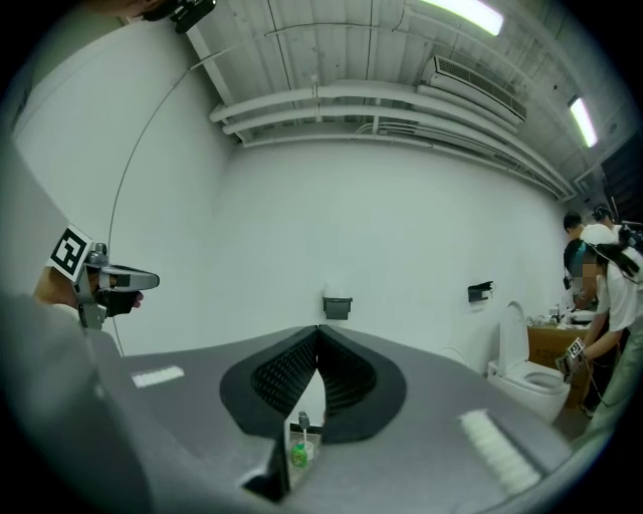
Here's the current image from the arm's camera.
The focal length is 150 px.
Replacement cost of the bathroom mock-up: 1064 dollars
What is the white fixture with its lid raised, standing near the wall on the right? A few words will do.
A white toilet
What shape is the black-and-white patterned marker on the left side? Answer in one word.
Square
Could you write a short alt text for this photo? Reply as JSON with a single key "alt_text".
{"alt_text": "Fisheye view from a gripper in a white-walled room with a toilet, overhead pipes and people working at the right"}
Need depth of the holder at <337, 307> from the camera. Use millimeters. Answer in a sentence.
I'd say 998 mm.
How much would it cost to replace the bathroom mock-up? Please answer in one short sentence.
Replacing the bathroom mock-up would cost 1064 dollars.
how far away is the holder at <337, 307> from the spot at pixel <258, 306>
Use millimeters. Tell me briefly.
Roughly 627 mm in a straight line.
